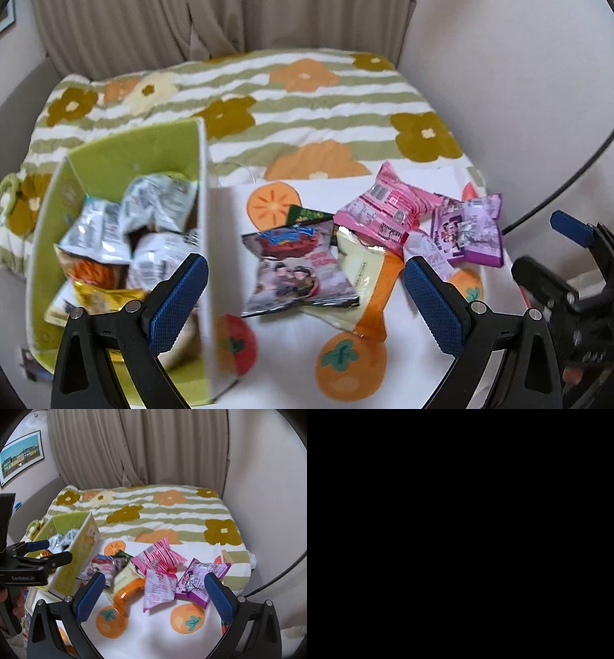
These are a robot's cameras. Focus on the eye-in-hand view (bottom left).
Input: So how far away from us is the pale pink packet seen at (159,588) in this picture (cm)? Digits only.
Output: 22.9
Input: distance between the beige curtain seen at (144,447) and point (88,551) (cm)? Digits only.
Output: 114.4
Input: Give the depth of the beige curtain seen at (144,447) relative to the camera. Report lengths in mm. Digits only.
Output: 928
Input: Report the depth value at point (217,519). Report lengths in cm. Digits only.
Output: 69.6
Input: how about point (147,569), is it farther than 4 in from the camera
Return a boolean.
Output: True
